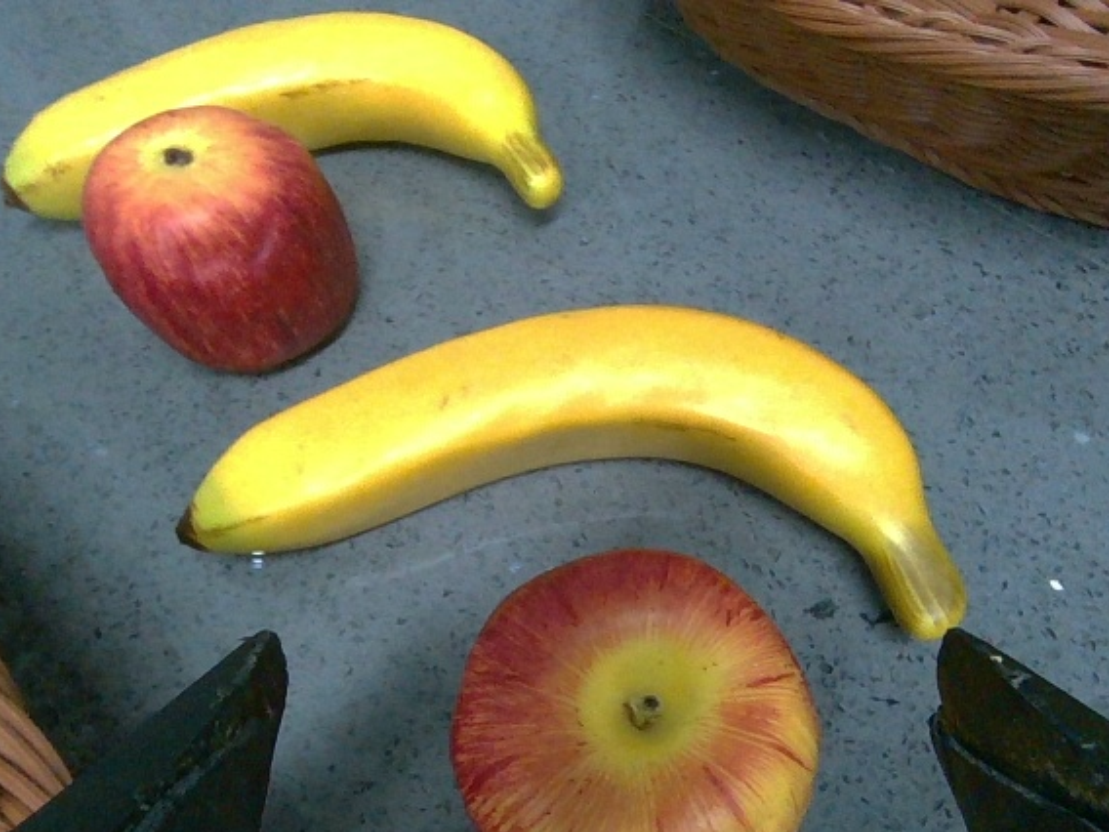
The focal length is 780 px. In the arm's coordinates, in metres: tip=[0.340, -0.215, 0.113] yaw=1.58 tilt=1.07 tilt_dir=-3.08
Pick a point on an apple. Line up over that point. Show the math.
Apple: pixel (637, 737)
Spot straight below the gripper: (596, 707)
Error right in the picture ≈ 0.006 m
Error up in the picture ≈ -0.005 m
Picture right, in the arm's axes = (cos(yaw), sin(yaw)) = (cos(1.58), sin(1.58)) = (-0.009, 1.000)
Picture up, in the arm's axes = (-sin(yaw), cos(yaw)) = (-1.000, -0.009)
Move = error right × picture right + error up × picture up = 0.006 × (-0.009, 1.000) + (-0.005) × (-1.000, -0.009) = (0.005, 0.006) m
Goal = tip + move = (0.340, -0.215) + (0.005, 0.006) = (0.345, -0.209) m
Length of the move = √(0.005² + 0.006²) = 0.008 m
Already lined up (within 0.02 m)? 0.008 < 0.02, so yes
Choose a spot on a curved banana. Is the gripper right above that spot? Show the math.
Curved banana: pixel (668, 381)
Spot straight below the gripper: (596, 707)
Error right in the picture ≈ 0.021 m
Error up in the picture ≈ 0.085 m
Picture right, in the arm's axes = (cos(yaw), sin(yaw)) = (cos(1.58), sin(1.58)) = (-0.009, 1.000)
Picture up, in the arm's axes = (-sin(yaw), cos(yaw)) = (-1.000, -0.009)
Move = error right × picture right + error up × picture up = 0.021 × (-0.009, 1.000) + 0.085 × (-1.000, -0.009) = (-0.085, 0.020) m
Goal = tip + move = (0.340, -0.215) + (-0.085, 0.020) = (0.255, -0.195) m
Length of the move = √((-0.085)² + 0.020²) = 0.087 m
Lined up (within 0.02 m)? 0.087 ≥ 0.02, so no
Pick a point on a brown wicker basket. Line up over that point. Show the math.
Brown wicker basket: pixel (1020, 96)
Spot straight below the gripper: (596, 707)
Error right in the picture ≈ 0.114 m
Error up in the picture ≈ 0.154 m
Picture right, in the arm's axes = (cos(yaw), sin(yaw)) = (cos(1.58), sin(1.58)) = (-0.009, 1.000)
Picture up, in the arm's axes = (-sin(yaw), cos(yaw)) = (-1.000, -0.009)
Move = error right × picture right + error up × picture up = 0.114 × (-0.009, 1.000) + 0.154 × (-1.000, -0.009) = (-0.155, 0.113) m
Goal = tip + move = (0.340, -0.215) + (-0.155, 0.113) = (0.185, -0.102) m
Length of the move = √((-0.155)² + 0.113²) = 0.192 m
Already lined up (within 0.02 m)? 0.192 ≥ 0.02, so no
